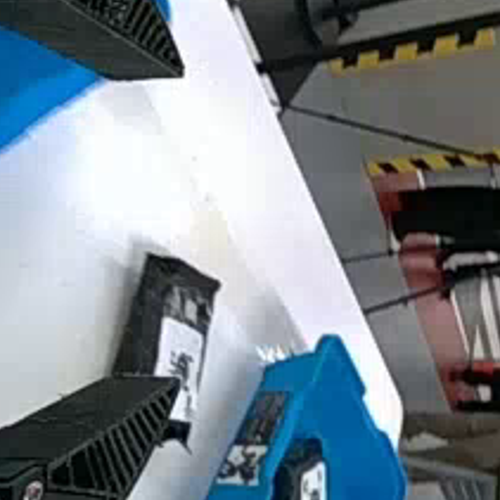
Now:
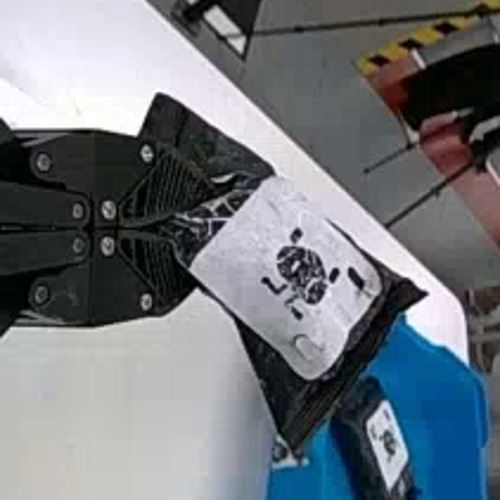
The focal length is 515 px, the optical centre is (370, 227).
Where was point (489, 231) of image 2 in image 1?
[435, 357]
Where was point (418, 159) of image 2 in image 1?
[392, 267]
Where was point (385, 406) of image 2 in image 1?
[320, 467]
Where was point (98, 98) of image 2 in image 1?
[199, 126]
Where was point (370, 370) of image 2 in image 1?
[316, 432]
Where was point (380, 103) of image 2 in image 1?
[375, 204]
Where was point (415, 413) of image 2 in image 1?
[342, 489]
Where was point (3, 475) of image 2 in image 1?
[32, 392]
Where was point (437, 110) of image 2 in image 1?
[423, 228]
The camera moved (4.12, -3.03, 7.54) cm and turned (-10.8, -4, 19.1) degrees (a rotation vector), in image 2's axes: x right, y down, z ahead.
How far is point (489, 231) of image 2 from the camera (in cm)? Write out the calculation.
In image 1: (435, 357)
Lens distortion: small
With the camera's turn undone = (435, 357) rotated by (10.8, 4, -19.1) degrees = (492, 226)
Parallax in y = 226 − 231 = -5 px, too small to triangulate
Estimated depth ≈ 401.9 cm
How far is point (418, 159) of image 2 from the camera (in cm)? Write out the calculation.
In image 1: (392, 267)
Lens distortion: small
With the camera's turn undone = (392, 267) rotated by (10.8, 4, -19.1) degrees = (424, 156)
Parallax in x = 424 − 418 = 6 px, too small to triangulate
Estimated depth ≈ 309.7 cm
